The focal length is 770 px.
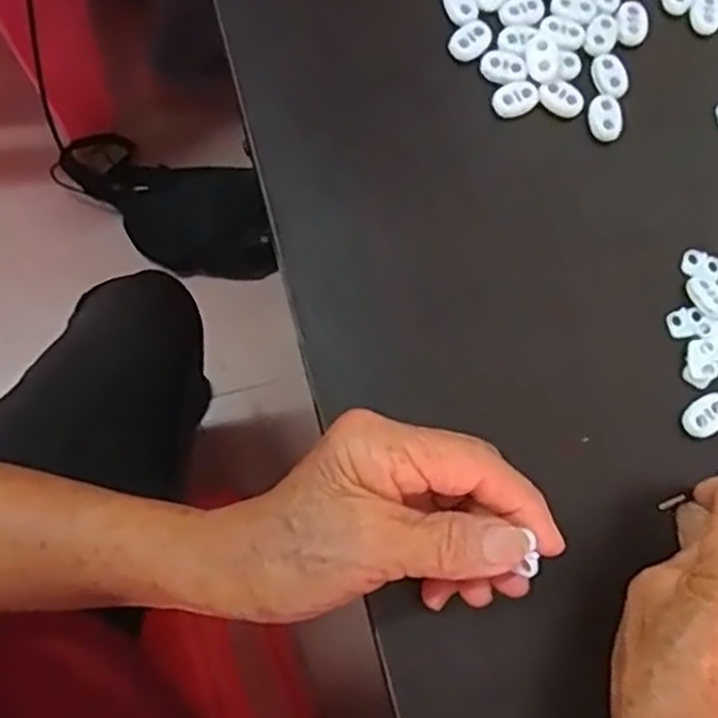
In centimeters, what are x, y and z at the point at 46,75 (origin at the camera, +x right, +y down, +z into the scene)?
(-41.6, -37.7, 103.0)

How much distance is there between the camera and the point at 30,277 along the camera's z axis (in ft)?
4.914

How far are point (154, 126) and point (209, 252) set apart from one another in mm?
220

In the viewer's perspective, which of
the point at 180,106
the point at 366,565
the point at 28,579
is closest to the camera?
the point at 366,565

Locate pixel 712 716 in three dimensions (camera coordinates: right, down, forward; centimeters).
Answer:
(11.8, 11.9, 25.3)

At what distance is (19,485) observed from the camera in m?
0.303

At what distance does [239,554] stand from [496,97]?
24.0cm

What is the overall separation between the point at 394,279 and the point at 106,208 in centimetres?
86.8

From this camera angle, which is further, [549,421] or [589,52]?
[589,52]

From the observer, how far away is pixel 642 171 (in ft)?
1.214

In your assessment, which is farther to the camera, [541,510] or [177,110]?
[177,110]

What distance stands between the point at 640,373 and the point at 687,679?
138mm

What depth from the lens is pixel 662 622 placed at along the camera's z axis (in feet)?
0.877

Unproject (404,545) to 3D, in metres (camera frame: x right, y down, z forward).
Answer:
(0.015, 0.063, 0.256)

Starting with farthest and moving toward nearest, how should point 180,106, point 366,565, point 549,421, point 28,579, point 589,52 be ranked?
1. point 180,106
2. point 589,52
3. point 549,421
4. point 28,579
5. point 366,565

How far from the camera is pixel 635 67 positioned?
0.378 metres

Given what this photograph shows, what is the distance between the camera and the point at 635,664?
26.9cm

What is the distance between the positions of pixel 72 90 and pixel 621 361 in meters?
0.968

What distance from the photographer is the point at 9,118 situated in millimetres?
1225

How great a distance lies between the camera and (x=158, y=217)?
3.594 feet

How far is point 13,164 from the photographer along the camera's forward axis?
113.6cm

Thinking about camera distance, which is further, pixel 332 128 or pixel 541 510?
pixel 332 128

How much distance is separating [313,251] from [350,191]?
37 millimetres
